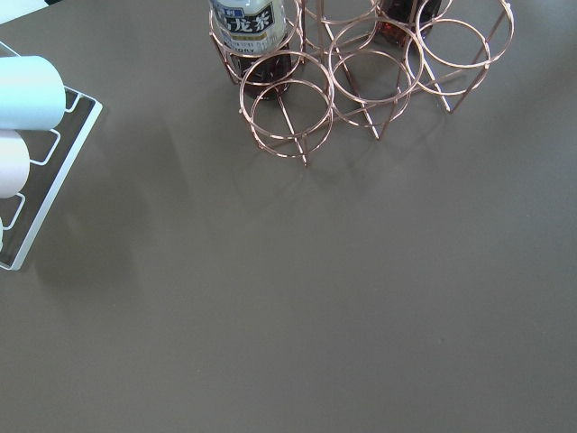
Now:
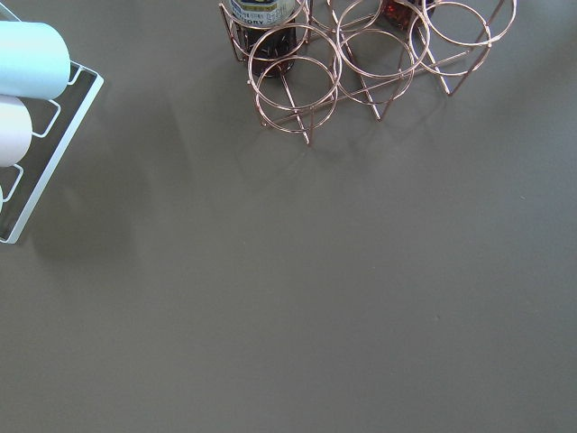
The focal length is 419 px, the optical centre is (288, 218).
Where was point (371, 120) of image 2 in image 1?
[370, 140]
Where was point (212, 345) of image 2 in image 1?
[212, 370]
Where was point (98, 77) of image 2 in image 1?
[97, 103]
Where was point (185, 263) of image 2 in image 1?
[184, 288]
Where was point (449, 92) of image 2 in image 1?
[449, 109]
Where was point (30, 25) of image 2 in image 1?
[26, 60]
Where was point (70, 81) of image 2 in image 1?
[69, 109]
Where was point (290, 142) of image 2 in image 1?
[288, 163]
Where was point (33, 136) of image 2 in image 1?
[33, 165]
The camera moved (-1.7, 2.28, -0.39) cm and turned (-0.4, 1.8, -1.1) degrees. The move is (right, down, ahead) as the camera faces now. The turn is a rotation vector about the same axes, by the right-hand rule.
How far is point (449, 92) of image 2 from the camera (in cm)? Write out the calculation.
Match in image 1: (449, 109)
Lens distortion: small
Without the rotation = (449, 109) rotated by (0.4, -1.8, 1.1) degrees = (436, 110)
Disparity in y = 110 - 92 = 18 px
Pixels from centre = 110 - 218 = -108 px
Depth = (focal length × move down - pixels from centre × move ahead) / disparity = (419 × 2.28 - (-108) × (-0.39)) / 18 = (955.32 - 42.12) / 18 = 913.2 / 18 = 50.7 cm
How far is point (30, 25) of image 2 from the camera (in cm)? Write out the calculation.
Match in image 1: (26, 60)
Lens distortion: small
Without the rotation = (26, 60) rotated by (0.4, -1.8, 1.1) degrees = (10, 48)
Disparity in y = 48 - 25 = 23 px
Pixels from centre = 48 - 218 = -170 px
Depth = (focal length × move down - pixels from centre × move ahead) / disparity = (419 × 2.28 - (-170) × (-0.39)) / 23 = (955.32 - 66.3) / 23 = 889.02 / 23 = 38.7 cm
